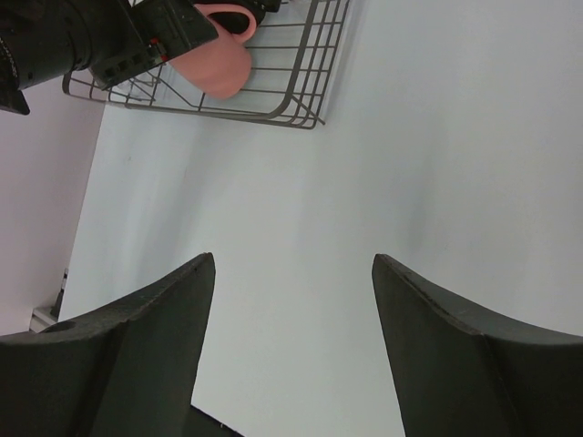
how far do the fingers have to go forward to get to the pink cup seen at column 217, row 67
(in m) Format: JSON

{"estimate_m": 0.343}

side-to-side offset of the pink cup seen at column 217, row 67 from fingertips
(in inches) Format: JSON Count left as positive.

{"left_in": 3.8}

